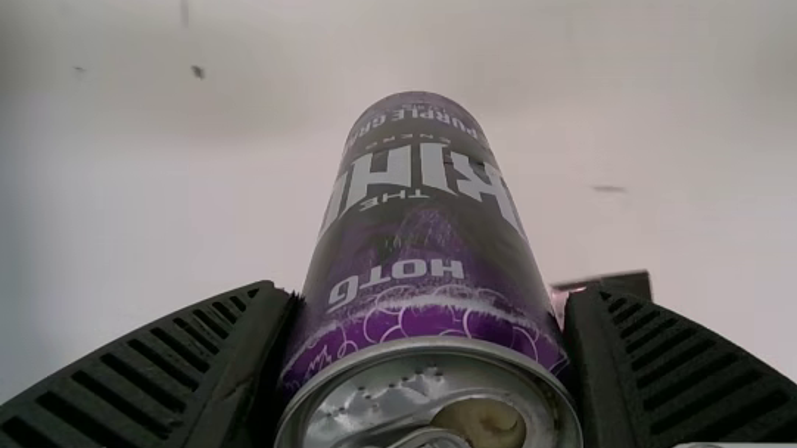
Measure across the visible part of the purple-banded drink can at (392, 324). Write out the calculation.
Actual size ≈ 4.8 cm
Opposite edges: (300, 316), (560, 340)
Size in pixels = √((560 − 300)² + (340 − 316)²) = 261 px
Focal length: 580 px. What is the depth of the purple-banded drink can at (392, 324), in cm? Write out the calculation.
Depth = focal length × actual size / size in pixels = 580 × 4.8 / 261 = 10.7 cm
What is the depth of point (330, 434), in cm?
9.8
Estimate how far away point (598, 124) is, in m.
0.379
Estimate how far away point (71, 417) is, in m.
0.079
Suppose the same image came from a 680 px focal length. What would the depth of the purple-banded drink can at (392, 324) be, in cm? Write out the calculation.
Depth = focal length × actual size / size in pixels = 680 × 4.8 / 261 = 12.5 cm
